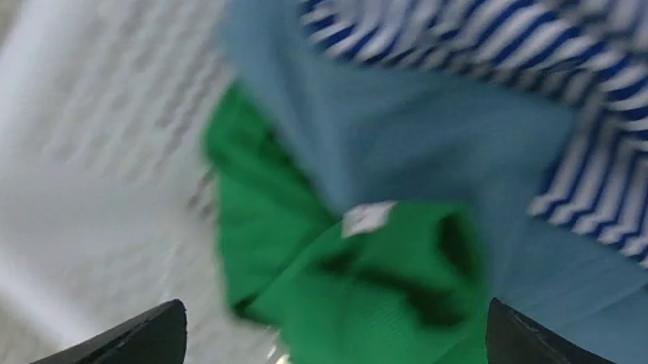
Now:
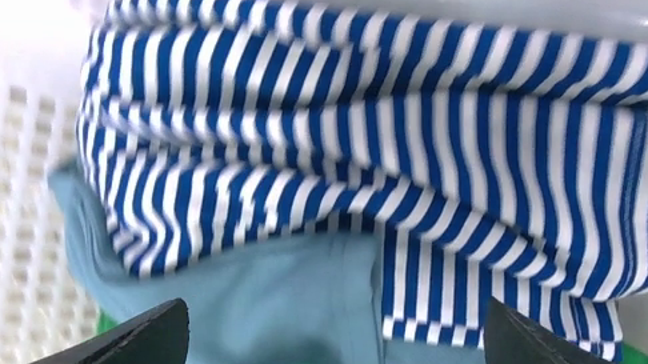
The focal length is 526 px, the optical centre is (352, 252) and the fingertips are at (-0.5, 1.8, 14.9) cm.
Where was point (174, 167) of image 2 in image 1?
out of view
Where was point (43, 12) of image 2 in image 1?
out of view
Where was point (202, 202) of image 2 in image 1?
[437, 5]
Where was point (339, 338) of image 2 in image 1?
[491, 194]
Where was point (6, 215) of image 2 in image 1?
out of view
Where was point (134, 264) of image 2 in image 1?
[323, 40]
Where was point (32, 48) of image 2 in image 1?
out of view
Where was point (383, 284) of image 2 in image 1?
[559, 160]
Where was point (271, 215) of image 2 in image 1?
[497, 44]
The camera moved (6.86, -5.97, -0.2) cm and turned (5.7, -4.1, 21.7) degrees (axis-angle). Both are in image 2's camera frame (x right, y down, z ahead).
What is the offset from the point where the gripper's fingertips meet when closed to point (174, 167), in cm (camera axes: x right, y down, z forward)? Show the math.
Same point in image 1: out of view, so can't triangulate
Depth by eye ~ 20.3 cm
Right of the camera = (x - centre x) * depth / focal length = (174 - 352) * 20.3 / 526 = -6.9 cm
Down from the camera = (y - centre y) * depth / focal length = (167 - 252) * 20.3 / 526 = -3.3 cm
Offset = (right, down, depth) - fingertips = (-6.9, -3.3, 20.3) - (-0.5, 1.8, 14.9) = (-6.4, -5.1, 5.4) cm
Between the fingers? no
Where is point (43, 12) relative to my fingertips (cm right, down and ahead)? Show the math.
Same point in image 1: out of view, so can't triangulate
Depth by eye ~ 22.0 cm
Right of the camera ~ -13.1 cm
Down from the camera ~ -10.2 cm
Offset = (right, down, depth) - fingertips = (-13.1, -10.2, 22.0) - (-0.5, 1.8, 14.9) = (-12.6, -12.0, 7.1) cm
Between the fingers? no
